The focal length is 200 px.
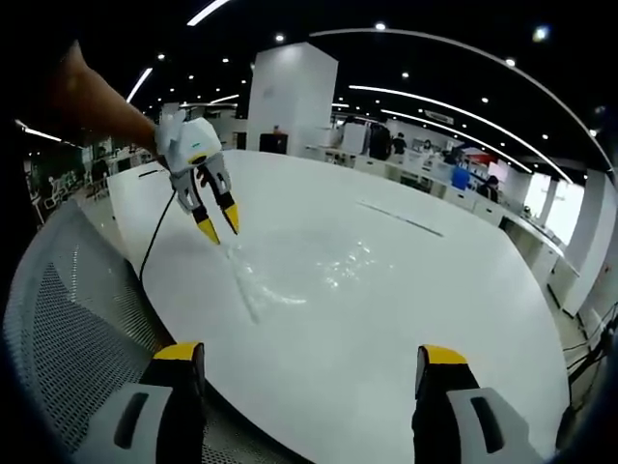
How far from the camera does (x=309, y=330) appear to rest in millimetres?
216

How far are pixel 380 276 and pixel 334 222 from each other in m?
0.196

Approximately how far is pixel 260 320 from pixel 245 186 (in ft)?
1.780

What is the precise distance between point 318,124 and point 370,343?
10.870ft

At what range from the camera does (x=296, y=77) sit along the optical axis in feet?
6.935

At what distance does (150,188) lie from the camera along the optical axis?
588mm

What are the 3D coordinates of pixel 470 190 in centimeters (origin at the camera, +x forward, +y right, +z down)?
(203.8, 220.1, -75.5)

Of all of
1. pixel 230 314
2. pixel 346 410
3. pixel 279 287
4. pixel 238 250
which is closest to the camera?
pixel 346 410

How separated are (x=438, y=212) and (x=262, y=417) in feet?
2.869

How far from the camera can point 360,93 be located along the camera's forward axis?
4.162 meters

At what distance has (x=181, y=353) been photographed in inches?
2.80

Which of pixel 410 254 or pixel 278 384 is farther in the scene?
pixel 410 254

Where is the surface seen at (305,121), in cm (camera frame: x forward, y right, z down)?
(259.7, -5.3, -185.2)

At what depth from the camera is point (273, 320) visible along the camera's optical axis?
22.1 centimetres

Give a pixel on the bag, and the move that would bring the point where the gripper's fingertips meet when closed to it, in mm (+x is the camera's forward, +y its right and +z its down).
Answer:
(299, 275), offset (168, -25, -12)

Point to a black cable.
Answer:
[151,244]

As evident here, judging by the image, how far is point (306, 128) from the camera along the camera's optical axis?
2.669m

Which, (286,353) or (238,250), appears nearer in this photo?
(286,353)

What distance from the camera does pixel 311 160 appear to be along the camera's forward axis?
1.298 meters
